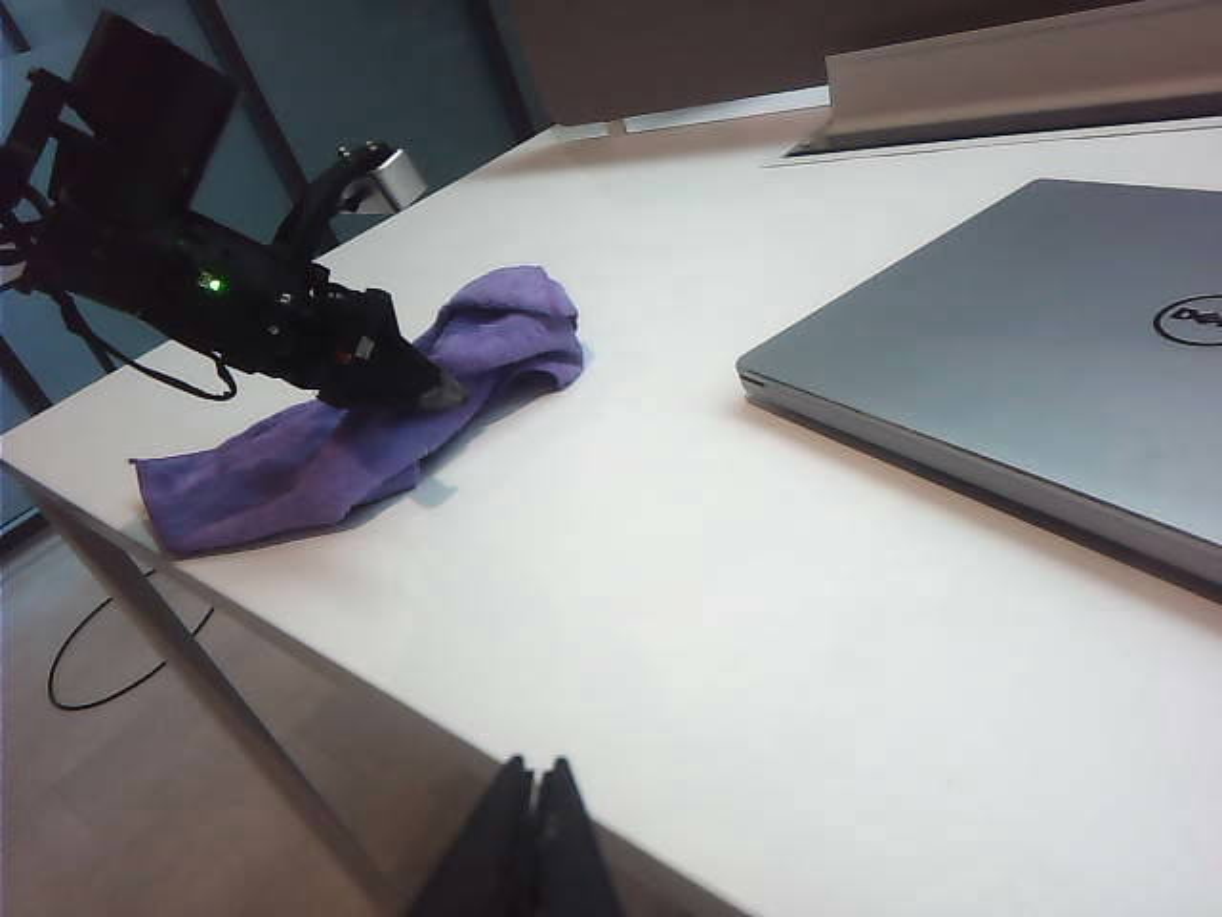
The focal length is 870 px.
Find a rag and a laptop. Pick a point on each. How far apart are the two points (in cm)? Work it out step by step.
Rag: pixel (289, 467), depth ~ 50.1 cm
Laptop: pixel (1032, 365), depth ~ 34.6 cm
Offset in the image plane ~ 35.7 cm
Depth offset = 50.1 - 34.6 = 15.5 cm
Distance = sqrt(offset in the image plane**2 + depth offset**2) = sqrt(35.7**2 + 15.5**2) = 38.9 cm
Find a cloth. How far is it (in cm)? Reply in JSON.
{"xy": [392, 444], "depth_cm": 46.6}
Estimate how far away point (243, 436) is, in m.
0.563
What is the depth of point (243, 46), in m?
2.720
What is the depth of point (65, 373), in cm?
246.1
